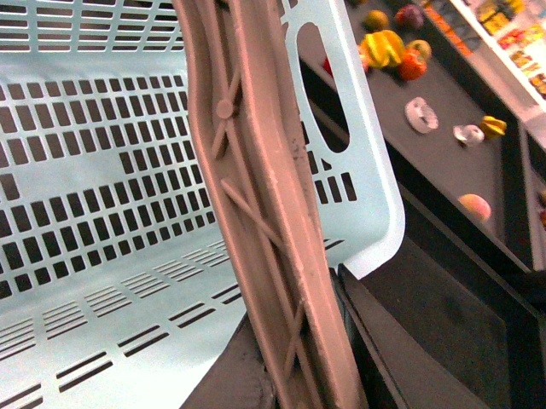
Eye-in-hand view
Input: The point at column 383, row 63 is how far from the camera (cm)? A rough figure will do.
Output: 91 cm
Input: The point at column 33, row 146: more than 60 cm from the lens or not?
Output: No
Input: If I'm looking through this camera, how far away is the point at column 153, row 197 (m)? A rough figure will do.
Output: 0.35 m
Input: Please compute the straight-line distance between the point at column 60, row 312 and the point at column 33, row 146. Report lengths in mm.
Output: 146 mm
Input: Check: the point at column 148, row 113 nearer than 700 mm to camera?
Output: Yes
